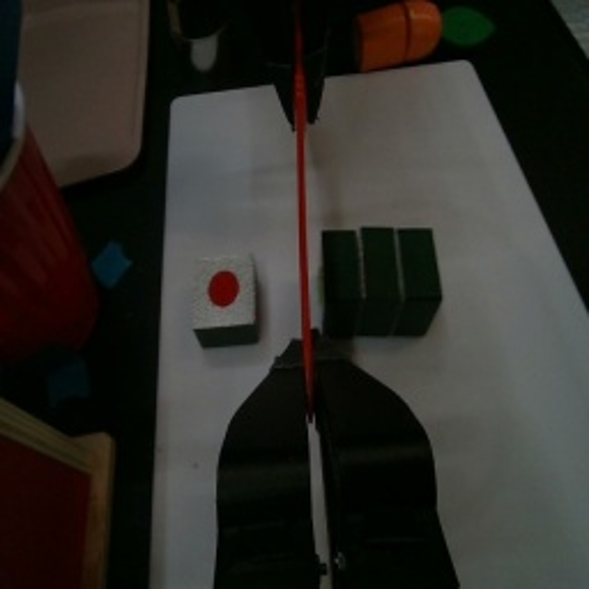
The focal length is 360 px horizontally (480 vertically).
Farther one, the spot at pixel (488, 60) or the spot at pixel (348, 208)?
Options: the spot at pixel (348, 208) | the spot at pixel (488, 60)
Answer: the spot at pixel (488, 60)
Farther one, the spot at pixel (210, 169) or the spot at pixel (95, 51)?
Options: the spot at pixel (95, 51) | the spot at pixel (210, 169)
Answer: the spot at pixel (95, 51)
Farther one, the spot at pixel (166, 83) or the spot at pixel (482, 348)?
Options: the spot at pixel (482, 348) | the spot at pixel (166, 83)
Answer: the spot at pixel (166, 83)
